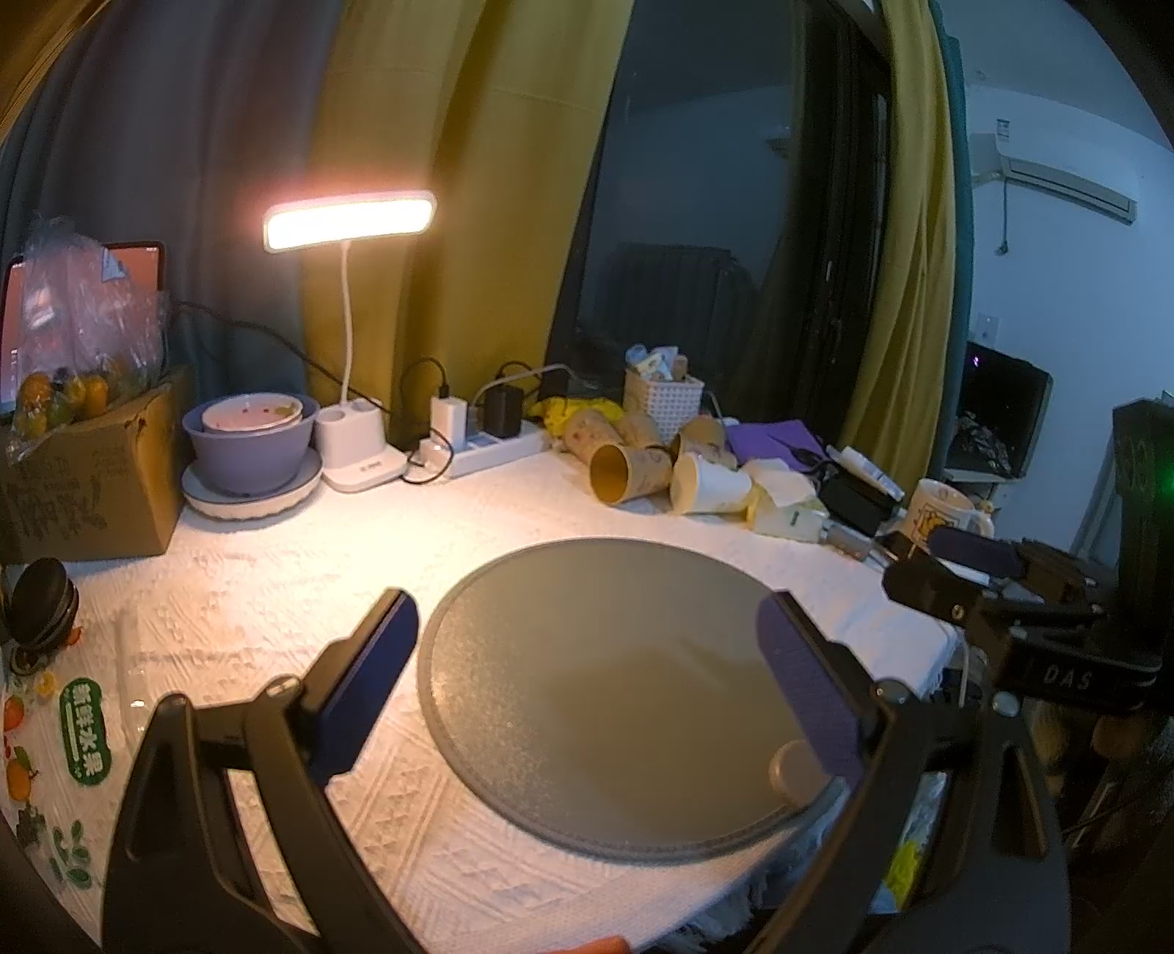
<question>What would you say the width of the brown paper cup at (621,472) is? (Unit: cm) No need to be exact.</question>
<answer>6 centimeters</answer>
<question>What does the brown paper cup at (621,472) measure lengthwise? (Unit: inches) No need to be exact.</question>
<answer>4 inches</answer>
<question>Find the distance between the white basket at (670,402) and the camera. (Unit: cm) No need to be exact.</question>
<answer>66 centimeters</answer>
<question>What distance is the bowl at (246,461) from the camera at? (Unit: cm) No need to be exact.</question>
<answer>35 centimeters</answer>
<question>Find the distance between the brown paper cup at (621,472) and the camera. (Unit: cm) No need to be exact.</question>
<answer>54 centimeters</answer>
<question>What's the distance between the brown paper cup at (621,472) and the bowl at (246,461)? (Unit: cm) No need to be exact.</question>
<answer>42 centimeters</answer>
